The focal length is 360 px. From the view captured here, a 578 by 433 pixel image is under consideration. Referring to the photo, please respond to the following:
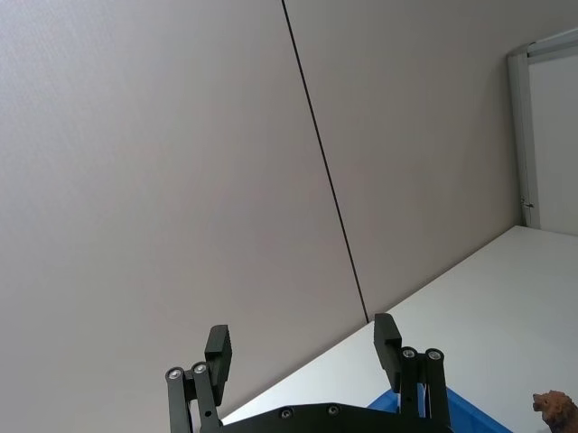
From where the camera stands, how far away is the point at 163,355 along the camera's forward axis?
0.441m

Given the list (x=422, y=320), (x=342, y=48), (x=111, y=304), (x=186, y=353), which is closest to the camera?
(x=111, y=304)

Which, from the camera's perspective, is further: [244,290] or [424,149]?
[424,149]

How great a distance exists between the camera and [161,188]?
417mm

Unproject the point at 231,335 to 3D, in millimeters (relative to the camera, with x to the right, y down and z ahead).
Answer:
(-80, 168, 482)

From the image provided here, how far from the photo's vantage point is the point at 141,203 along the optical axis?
0.408 m

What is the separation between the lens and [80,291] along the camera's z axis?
0.388 metres

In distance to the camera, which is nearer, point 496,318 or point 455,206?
point 496,318

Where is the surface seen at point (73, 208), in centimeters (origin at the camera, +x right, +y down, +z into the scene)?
(-23.1, -0.3, 37.6)

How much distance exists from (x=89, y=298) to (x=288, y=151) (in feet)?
0.988

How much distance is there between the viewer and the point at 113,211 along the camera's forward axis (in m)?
0.395

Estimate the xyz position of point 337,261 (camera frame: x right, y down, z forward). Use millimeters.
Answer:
(73, 78, 554)

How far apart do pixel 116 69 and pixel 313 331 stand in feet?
1.441

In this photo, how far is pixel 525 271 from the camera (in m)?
0.615

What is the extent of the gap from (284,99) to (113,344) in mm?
370

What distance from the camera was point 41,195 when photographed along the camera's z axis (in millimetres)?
361

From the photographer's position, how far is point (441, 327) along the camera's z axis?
1.784 ft

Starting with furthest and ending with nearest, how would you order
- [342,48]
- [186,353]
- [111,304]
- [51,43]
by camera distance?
[342,48]
[186,353]
[111,304]
[51,43]

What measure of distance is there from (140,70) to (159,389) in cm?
38.3

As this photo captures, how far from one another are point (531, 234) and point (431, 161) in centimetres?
29.2

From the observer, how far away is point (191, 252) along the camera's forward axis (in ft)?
1.453

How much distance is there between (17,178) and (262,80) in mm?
293

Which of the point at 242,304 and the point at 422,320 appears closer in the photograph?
the point at 242,304
